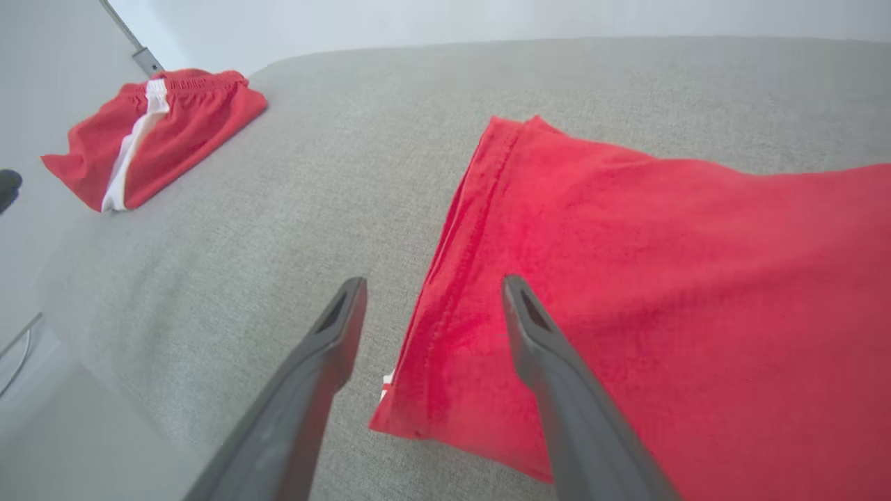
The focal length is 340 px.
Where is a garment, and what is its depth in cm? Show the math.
Position in the image: (171, 117)
Opposite edges: (74, 193), (227, 71)
Apparent size = √((227 − 74)² + (193 − 71)²) = 196 px
True size ≈ 20.0 cm
Depth = focal length × true size / apparent size = 340 × 20.0 / 196 = 34.7 cm
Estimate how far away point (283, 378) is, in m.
0.07
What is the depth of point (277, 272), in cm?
23.7
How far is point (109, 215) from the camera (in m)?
0.37
